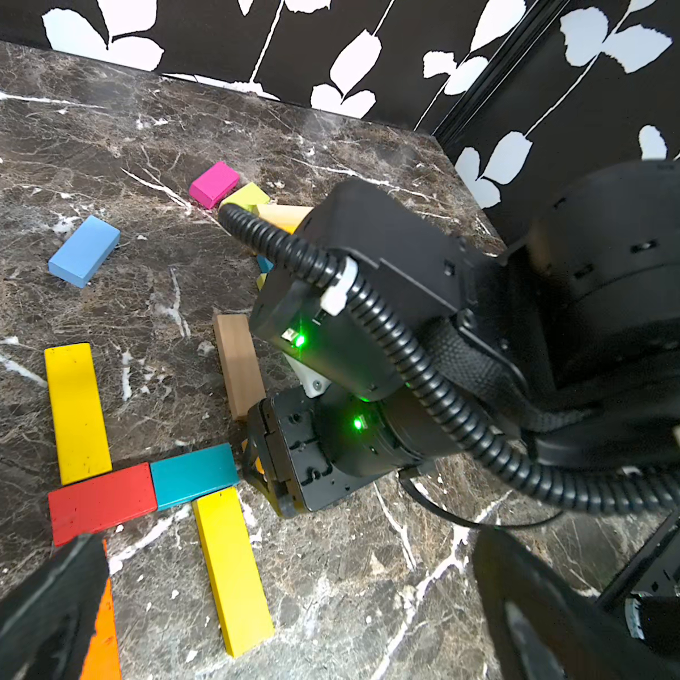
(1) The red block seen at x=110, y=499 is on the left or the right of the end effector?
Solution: left
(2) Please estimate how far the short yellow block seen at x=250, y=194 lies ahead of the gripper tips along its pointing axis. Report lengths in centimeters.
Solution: 40.0 cm
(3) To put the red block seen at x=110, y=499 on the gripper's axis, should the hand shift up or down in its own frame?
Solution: down
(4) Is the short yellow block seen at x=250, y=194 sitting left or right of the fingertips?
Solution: left
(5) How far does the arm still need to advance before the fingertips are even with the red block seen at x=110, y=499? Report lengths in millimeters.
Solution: 109 mm
